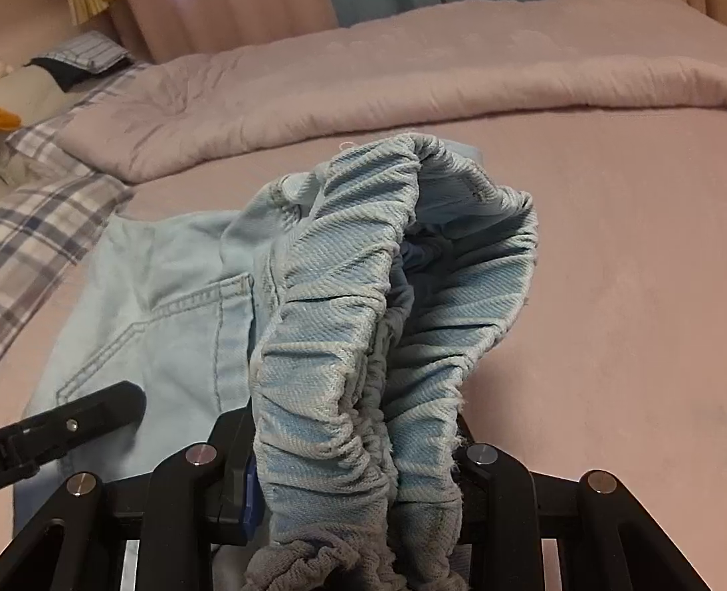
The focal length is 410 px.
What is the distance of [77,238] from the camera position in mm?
615

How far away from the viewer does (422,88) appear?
0.551 metres

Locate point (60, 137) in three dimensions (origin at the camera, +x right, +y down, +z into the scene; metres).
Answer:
(-0.712, -0.371, 0.732)

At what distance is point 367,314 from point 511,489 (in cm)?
4.5

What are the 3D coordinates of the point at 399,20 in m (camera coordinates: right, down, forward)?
(0.113, -0.775, 0.982)

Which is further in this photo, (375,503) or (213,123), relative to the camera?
(213,123)

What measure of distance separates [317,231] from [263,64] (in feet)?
3.735

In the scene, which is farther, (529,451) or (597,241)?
(597,241)

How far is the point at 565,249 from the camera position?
1.068 ft

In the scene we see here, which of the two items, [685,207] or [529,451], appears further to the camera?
[685,207]

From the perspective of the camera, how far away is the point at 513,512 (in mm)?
65

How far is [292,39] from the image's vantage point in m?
1.136

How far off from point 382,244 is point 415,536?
58mm

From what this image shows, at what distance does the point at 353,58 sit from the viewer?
0.782 meters

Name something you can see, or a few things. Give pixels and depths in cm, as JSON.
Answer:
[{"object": "folded pink duvet", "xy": [475, 84], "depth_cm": 52.0}, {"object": "bunched elastic waistband", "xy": [342, 323], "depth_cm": 6.9}, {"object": "plaid pillow", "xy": [10, 270], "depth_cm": 49.3}]

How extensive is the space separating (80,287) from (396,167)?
0.639 metres

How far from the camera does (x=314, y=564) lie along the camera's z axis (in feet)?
0.201

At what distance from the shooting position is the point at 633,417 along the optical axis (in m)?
0.204
